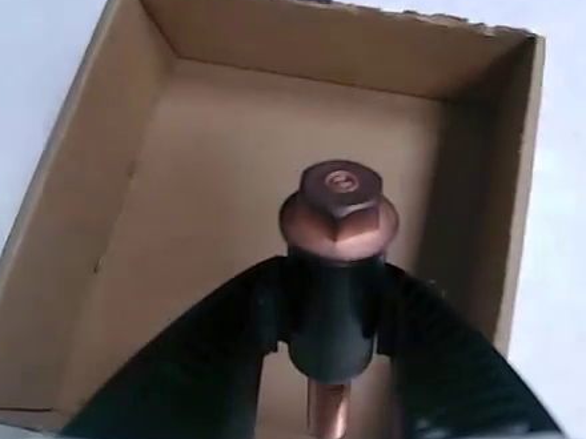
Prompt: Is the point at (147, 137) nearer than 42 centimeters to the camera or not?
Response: Yes

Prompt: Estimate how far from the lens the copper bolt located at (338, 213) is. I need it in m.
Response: 0.114 meters

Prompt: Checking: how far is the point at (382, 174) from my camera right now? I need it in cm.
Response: 24.1 centimeters

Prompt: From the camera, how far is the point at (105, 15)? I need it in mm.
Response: 228 millimeters

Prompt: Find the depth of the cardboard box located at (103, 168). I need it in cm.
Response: 24.4 centimeters

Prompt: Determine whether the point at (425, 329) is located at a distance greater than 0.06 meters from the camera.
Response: Yes

